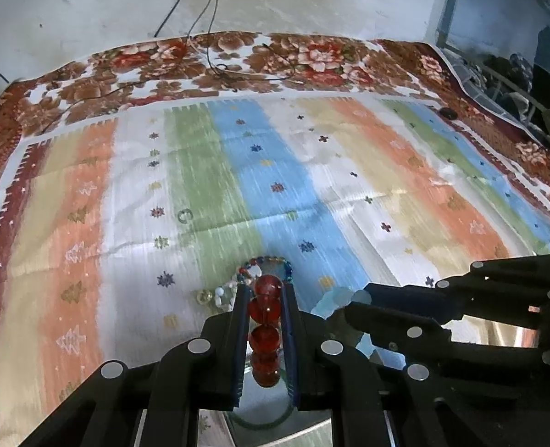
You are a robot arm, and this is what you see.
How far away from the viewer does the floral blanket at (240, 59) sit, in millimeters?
838 millimeters
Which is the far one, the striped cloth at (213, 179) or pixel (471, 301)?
The striped cloth at (213, 179)
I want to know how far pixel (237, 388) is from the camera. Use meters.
0.067 meters
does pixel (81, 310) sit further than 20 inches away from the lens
No
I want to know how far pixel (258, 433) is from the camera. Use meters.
0.219 meters
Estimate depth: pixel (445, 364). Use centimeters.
8.3 centimeters
